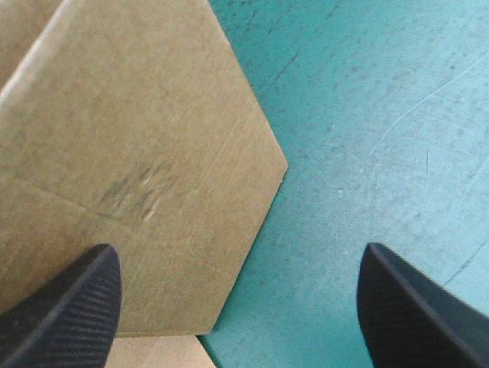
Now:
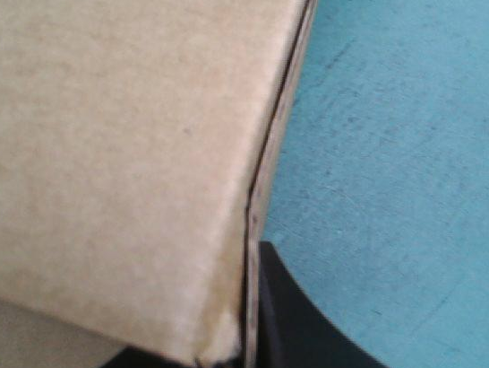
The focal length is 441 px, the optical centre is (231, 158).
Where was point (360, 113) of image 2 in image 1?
[367, 60]
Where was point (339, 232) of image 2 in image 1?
[341, 192]
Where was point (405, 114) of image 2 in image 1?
[421, 54]
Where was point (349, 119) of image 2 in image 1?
[355, 68]
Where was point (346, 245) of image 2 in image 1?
[347, 205]
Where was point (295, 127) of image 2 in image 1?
[294, 85]
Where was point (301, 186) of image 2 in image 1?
[299, 146]
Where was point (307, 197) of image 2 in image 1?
[306, 157]
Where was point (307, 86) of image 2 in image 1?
[308, 39]
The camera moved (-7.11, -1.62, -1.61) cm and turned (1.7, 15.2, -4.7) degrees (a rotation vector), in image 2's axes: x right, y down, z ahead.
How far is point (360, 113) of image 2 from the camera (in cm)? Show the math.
In image 1: (367, 60)
Lens distortion: small
With the camera's turn undone = (367, 60) rotated by (-1.7, -15.2, 4.7) degrees = (252, 84)
Parallax in x = 252 - 360 = -108 px
Pixels from centre = 252 - 231 = 21 px
Depth = (focal length * move right - pixels from centre * move ahead) / parallax = (441 * (-7.11) - 21 * (-1.61)) / (-108) = (-3135.51 - (-33.81)) / (-108) = -3101.7 / (-108) = 28.7 cm
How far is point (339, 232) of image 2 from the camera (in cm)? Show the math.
In image 1: (341, 192)
Lens distortion: small
With the camera's turn undone = (341, 192) rotated by (-1.7, -15.2, 4.7) degrees = (218, 208)
Parallax in x = 218 - 339 = -121 px
Pixels from centre = 218 - 231 = -13 px
Depth = (focal length * move right - pixels from centre * move ahead) / parallax = (441 * (-7.11) - (-13) * (-1.61)) / (-121) = (-3135.51 - 20.93) / (-121) = -3156.44 / (-121) = 26.1 cm
